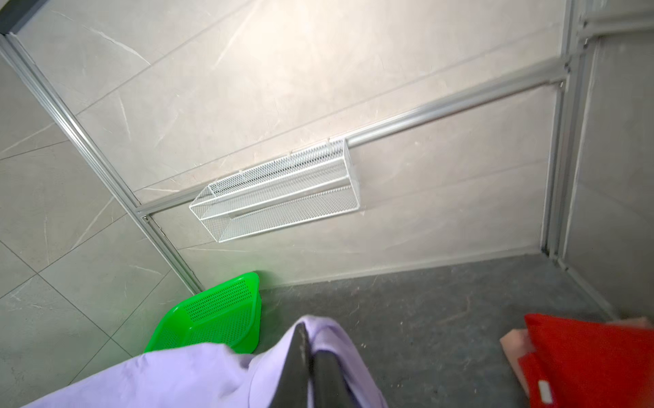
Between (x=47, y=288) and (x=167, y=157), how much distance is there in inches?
16.59

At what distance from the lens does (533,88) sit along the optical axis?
46.2 cm

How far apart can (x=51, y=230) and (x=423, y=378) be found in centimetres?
96.9

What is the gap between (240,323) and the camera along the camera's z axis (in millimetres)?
761

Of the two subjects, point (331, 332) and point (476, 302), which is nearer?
point (331, 332)

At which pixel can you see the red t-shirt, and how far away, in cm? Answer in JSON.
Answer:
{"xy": [583, 356], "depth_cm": 33.0}

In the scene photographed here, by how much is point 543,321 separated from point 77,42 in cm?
113.5

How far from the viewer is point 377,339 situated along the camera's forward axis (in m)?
0.56

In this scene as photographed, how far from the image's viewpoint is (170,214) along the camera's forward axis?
810 mm

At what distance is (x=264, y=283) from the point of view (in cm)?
89.4

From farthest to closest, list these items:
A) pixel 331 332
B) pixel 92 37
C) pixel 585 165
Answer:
1. pixel 92 37
2. pixel 585 165
3. pixel 331 332

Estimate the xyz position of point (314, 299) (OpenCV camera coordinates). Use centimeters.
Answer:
(0.4, 28.6, 73.8)

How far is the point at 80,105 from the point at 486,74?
1.03 m

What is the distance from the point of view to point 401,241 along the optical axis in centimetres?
69.3

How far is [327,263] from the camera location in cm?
78.7

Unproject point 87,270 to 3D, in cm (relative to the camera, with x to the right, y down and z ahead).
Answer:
(-64.6, 17.7, 65.7)

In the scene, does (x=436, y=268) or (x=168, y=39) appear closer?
(x=168, y=39)

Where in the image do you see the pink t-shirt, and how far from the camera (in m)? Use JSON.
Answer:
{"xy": [513, 347], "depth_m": 0.430}

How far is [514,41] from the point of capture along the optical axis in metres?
0.43
